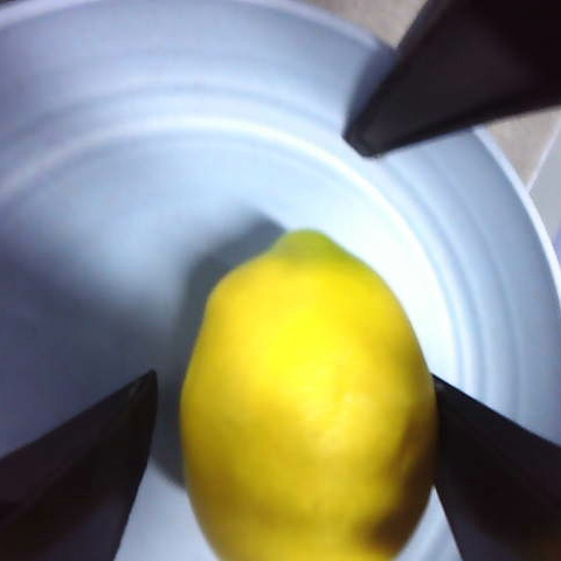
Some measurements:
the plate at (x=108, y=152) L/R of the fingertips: left
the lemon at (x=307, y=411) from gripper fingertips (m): 0.04
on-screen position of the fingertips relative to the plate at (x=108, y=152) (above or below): below
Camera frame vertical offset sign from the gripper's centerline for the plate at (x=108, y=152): up
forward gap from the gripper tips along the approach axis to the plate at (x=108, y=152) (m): 0.04
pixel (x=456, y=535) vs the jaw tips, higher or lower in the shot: lower
